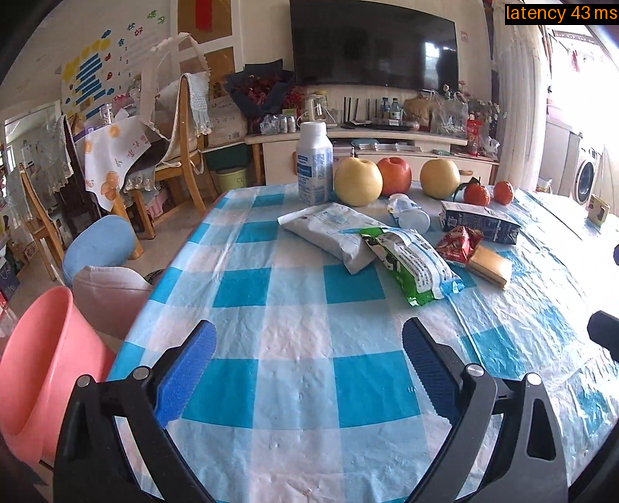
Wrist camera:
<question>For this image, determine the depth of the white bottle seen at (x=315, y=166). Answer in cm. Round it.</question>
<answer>35</answer>
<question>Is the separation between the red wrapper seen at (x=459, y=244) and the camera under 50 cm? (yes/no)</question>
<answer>Yes.</answer>
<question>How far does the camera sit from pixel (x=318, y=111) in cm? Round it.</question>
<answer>123</answer>
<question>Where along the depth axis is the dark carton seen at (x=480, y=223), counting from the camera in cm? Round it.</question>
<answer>27</answer>
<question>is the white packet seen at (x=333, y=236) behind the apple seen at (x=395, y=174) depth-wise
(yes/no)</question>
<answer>No.</answer>
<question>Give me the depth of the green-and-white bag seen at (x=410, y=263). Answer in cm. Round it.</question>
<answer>21</answer>
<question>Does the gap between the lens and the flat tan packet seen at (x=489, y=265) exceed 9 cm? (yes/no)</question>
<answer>Yes.</answer>
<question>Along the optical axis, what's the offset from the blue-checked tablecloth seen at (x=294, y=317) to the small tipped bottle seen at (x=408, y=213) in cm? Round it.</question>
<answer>9</answer>
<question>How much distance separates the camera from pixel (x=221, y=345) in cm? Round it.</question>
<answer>18</answer>
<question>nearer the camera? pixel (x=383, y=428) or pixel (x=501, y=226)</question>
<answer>pixel (x=383, y=428)</answer>
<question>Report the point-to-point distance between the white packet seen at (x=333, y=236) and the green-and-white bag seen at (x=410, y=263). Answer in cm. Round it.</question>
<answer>9</answer>
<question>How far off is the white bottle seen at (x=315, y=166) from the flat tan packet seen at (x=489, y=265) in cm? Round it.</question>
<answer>28</answer>
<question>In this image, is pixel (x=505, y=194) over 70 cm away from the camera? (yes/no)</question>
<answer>No.</answer>
